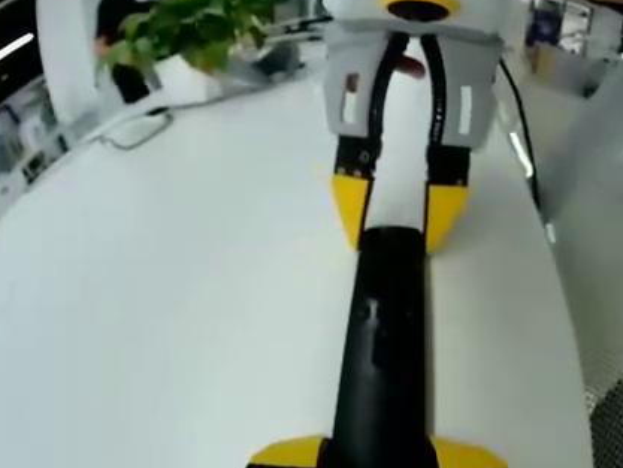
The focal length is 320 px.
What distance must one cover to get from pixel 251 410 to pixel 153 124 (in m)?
0.662

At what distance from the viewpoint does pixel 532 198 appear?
22.2 centimetres

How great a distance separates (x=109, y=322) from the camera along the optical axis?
0.196m

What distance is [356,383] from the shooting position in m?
0.118

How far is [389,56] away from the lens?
5.76 inches

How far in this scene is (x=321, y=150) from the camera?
1.070 ft

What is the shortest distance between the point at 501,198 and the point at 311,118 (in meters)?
0.275

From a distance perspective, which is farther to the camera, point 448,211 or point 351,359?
point 448,211

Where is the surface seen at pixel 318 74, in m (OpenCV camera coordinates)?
(0.000, -0.368, 0.664)

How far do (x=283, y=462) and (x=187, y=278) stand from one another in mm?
161

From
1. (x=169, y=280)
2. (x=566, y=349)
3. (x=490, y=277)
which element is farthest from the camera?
(x=169, y=280)

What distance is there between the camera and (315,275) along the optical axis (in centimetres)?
19.2

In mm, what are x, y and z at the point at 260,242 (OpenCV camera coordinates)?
(-37, 6, 226)

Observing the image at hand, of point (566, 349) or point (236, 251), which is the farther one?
point (236, 251)

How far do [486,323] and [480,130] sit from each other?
10.6 cm

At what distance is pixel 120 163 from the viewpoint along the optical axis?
1.529 feet

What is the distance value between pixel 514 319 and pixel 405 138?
23.9 cm

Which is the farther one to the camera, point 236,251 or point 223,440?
point 236,251

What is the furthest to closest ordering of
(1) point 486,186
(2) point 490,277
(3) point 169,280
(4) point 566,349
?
(1) point 486,186, (3) point 169,280, (2) point 490,277, (4) point 566,349

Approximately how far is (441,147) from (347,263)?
90 millimetres

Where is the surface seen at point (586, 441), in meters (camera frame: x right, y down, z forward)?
(0.122, 0.093, 0.079)

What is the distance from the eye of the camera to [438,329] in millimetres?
147

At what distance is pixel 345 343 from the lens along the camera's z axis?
0.143 m
